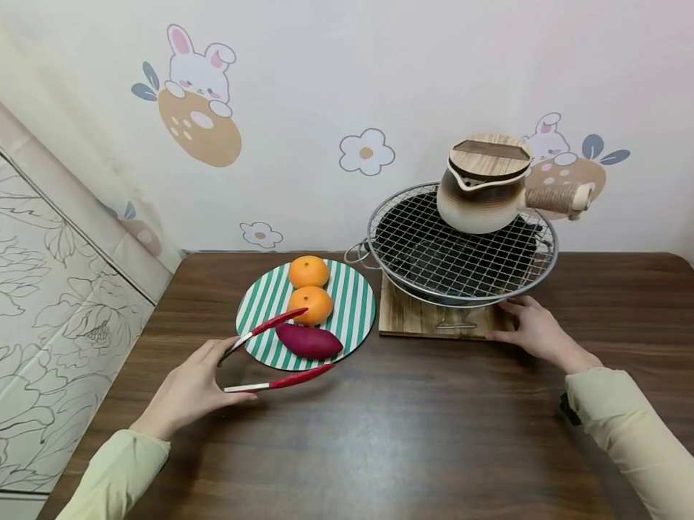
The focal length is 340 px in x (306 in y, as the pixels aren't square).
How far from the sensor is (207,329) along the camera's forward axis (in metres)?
0.612

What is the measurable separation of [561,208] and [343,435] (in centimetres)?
43.9

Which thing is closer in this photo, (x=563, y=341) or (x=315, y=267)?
(x=563, y=341)

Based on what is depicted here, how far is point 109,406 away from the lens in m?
0.548

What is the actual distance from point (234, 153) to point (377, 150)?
0.222 m

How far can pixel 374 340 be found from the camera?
56.1 centimetres

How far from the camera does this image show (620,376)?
367 mm

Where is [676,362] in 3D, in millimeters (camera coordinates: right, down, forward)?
(487, 169, 486)

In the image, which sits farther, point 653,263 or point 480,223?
point 653,263

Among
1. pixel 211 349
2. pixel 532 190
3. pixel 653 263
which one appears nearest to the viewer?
pixel 532 190

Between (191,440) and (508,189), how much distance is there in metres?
0.579

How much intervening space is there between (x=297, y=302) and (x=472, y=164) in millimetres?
348

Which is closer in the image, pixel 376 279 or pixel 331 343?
pixel 331 343

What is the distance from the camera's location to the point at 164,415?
0.405 m

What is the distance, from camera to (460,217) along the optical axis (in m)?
0.447

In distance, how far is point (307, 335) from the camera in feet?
1.748

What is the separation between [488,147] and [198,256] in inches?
24.19

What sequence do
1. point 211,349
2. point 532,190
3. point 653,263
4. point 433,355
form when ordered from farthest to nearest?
point 653,263 > point 433,355 > point 211,349 > point 532,190

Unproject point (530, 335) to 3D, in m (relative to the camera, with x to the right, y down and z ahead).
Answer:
(0.249, 0.113, 0.449)

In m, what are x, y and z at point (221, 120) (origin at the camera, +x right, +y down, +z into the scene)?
(-0.176, -0.218, 0.479)

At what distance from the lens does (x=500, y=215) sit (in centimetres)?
44.2

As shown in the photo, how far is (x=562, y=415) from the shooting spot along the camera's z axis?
453 mm

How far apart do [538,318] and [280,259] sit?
0.486 metres
